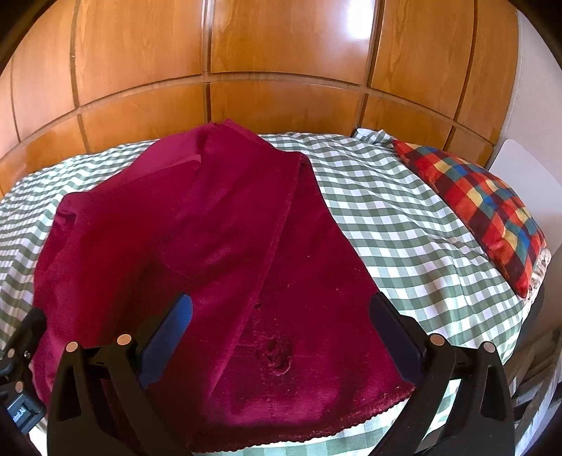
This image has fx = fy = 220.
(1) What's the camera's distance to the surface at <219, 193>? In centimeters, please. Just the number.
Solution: 25.0
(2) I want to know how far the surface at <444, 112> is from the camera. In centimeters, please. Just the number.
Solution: 47.5
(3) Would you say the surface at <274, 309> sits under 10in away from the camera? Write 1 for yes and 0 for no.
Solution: 1
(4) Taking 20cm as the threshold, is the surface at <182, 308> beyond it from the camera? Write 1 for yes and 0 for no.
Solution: 0
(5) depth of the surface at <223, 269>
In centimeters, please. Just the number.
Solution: 18.3
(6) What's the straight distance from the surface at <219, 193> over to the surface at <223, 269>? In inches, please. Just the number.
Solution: 4.2
